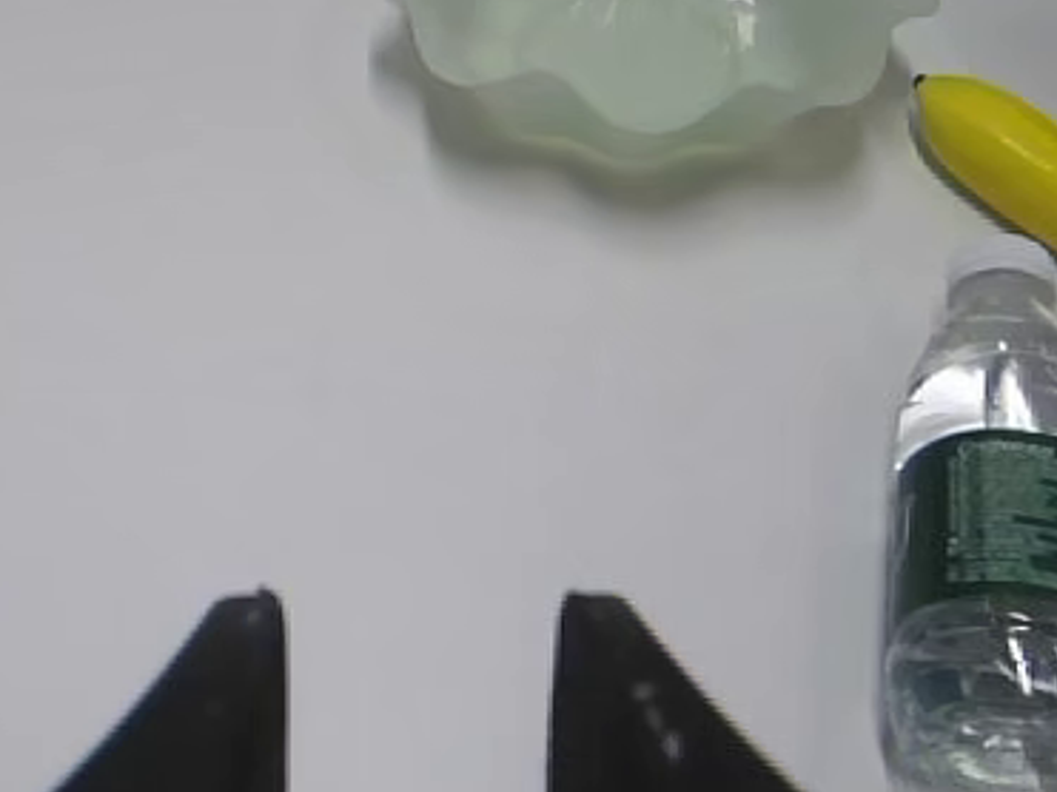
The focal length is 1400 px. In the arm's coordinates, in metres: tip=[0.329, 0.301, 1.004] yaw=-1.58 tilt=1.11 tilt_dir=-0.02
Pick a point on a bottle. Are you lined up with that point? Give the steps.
Bottle: at (1012, 531)
Where the gripper would land if it went straight down: below the image
Error right in the image: about 0.151 m
Error up in the image: about 0.136 m
Image right, in the arm's axes = (cos(yaw), sin(yaw)) = (cos(-1.58), sin(-1.58)) = (-0.009, -1.000)
Image up, in the arm's axes = (-sin(yaw), cos(yaw)) = (1.000, -0.009)
Move = error right * image right + error up * image up = 0.151 * (-0.009, -1.000) + 0.136 * (1.000, -0.009) = (0.135, -0.152) m
Goal = tip + move = (0.329, 0.301) + (0.135, -0.152) = (0.464, 0.149) m
Length of the move = sqrt(0.135^2 + (-0.152)^2) = 0.203 m
Lined up (within 0.02 m)? 0.203 >= 0.02, so no
